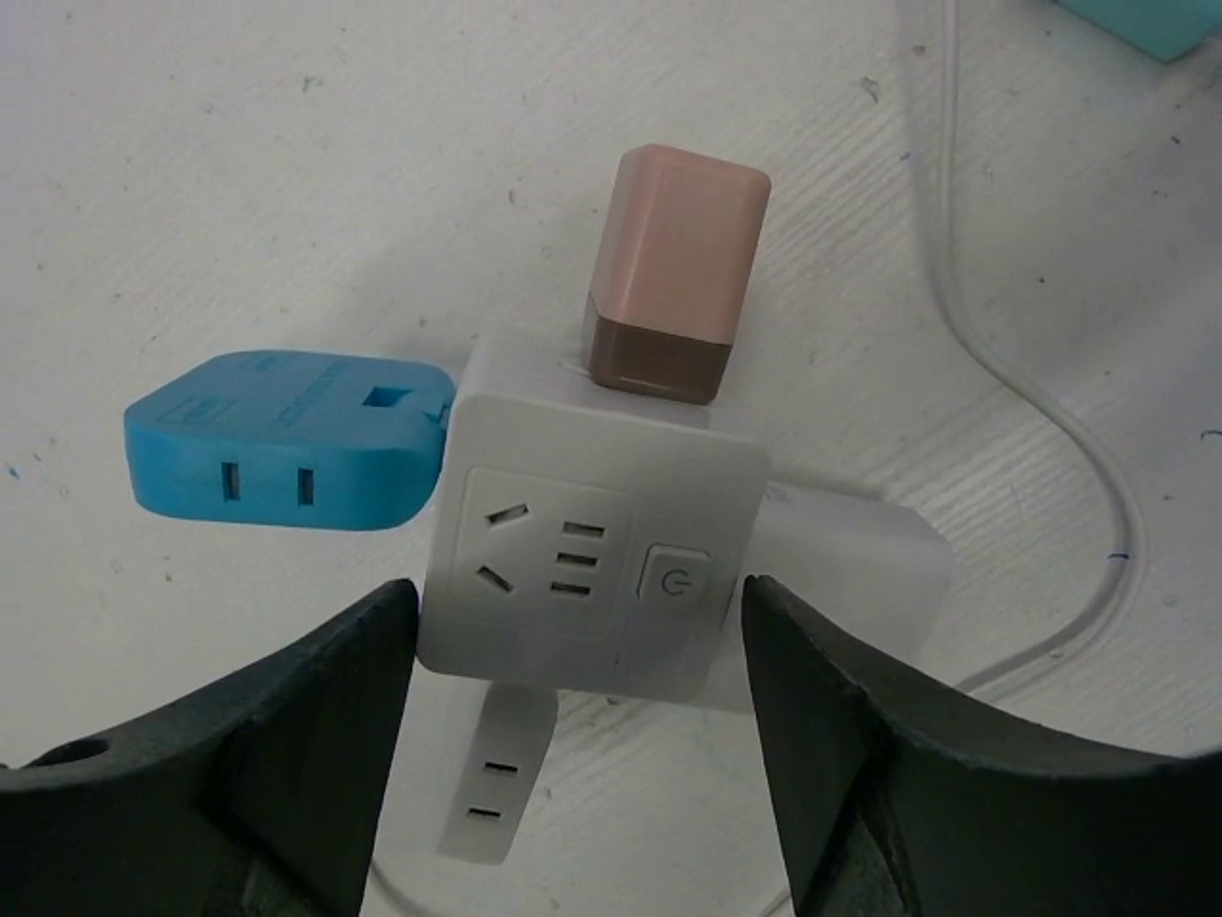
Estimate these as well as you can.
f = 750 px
If you measured straight from the white cube socket at (596, 507) to the blue plug at (264, 438) with a ruler, what would you get? Answer in a sentence.
The distance separating the white cube socket at (596, 507) and the blue plug at (264, 438) is roughly 5.9 centimeters.

Is the white cube socket at (596, 507) small enough across to fit a 8 centimeters opening?
Yes

